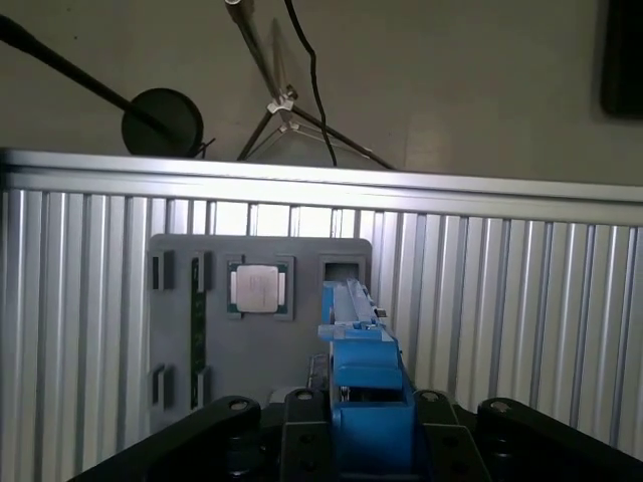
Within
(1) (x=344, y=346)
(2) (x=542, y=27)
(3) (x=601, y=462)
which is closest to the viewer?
(3) (x=601, y=462)

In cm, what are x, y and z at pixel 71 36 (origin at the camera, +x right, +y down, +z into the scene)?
(-76.0, -62.4, 117.5)

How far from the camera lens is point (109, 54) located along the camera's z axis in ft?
3.856

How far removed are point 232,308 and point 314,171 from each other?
14.7cm

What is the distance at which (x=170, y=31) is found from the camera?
1168mm

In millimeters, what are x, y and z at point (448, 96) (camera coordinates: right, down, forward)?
(372, -436, 1164)

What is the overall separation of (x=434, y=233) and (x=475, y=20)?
107.7 centimetres

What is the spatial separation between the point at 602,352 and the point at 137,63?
132.2 cm

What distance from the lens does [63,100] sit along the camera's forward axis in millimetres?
1195

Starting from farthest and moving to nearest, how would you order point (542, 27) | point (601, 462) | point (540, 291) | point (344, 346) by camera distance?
1. point (542, 27)
2. point (540, 291)
3. point (344, 346)
4. point (601, 462)

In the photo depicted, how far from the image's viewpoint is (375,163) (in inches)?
45.25

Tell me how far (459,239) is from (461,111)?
0.927m

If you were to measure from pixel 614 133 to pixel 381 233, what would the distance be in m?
1.177

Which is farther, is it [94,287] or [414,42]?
[414,42]

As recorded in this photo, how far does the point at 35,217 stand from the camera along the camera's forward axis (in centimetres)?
37.2

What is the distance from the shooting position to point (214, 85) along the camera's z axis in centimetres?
117.3

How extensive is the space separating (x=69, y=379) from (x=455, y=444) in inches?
16.32

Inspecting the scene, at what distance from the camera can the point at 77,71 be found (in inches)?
30.30

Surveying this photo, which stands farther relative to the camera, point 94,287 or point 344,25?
point 344,25

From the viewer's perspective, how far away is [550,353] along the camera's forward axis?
1.224 feet

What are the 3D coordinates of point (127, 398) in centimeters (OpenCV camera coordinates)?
(-19.1, 15.1, 38.0)

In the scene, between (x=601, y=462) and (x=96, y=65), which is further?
(x=96, y=65)

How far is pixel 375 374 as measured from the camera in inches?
4.21
